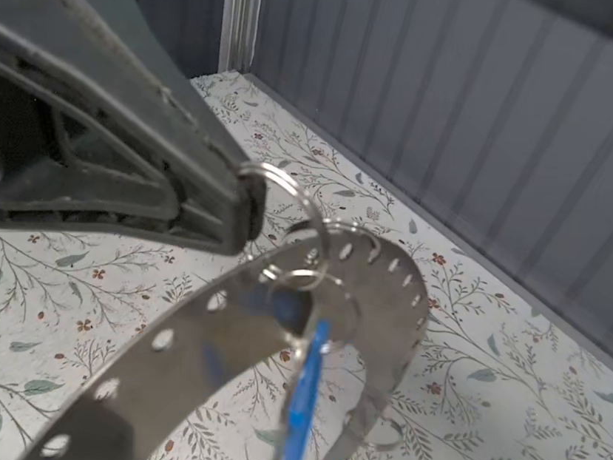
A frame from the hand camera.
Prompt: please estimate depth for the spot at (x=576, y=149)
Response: 56.8cm

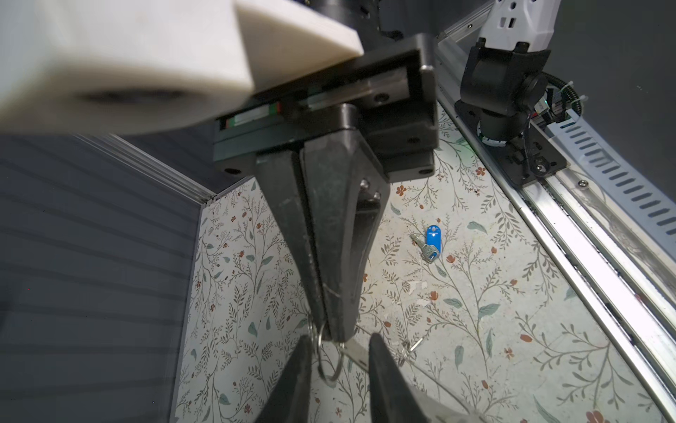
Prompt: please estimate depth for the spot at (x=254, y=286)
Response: 51.5cm

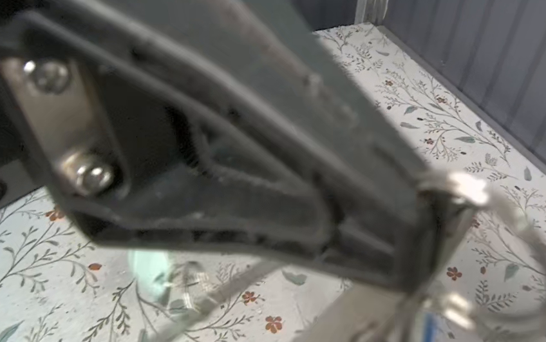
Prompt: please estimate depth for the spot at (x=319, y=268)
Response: 6.7cm

